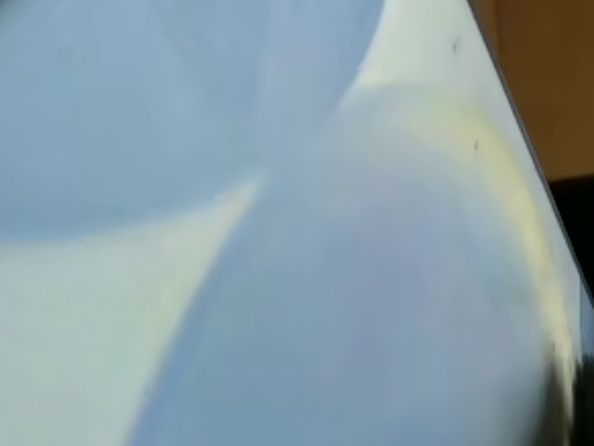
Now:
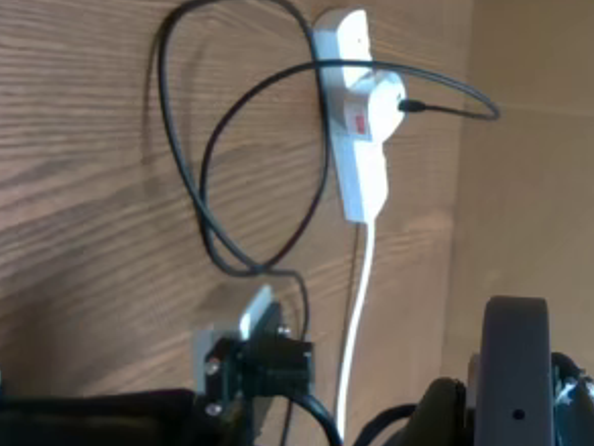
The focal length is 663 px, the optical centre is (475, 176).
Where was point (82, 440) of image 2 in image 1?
out of view
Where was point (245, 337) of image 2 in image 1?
moved
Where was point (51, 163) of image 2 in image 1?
out of view
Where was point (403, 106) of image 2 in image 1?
out of view
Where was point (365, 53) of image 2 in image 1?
out of view
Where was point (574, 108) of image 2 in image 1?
out of view
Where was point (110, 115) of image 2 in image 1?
out of view
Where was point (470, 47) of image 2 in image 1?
out of view
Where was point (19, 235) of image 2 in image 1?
out of view
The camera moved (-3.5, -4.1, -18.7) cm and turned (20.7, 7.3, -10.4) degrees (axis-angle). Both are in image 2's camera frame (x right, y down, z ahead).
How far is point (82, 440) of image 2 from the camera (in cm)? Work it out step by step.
Same point in image 1: out of view, so can't triangulate
Estimated depth ≈ 28.2 cm
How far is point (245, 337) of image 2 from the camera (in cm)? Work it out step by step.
Same point in image 1: it moved, so can't triangulate
Estimated depth ≈ 27.3 cm
